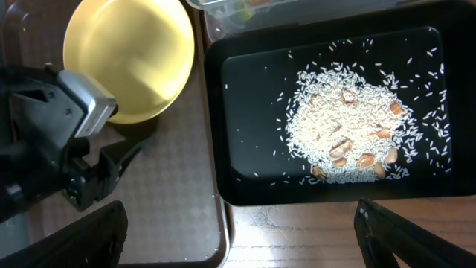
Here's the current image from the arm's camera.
* **Fingers up or down in cam image for the black tray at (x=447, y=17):** up
* **the black tray left-right offset from the jaws (millimetres):** right by 212
* **remaining gripper advance to the black tray (millimetres):** 198
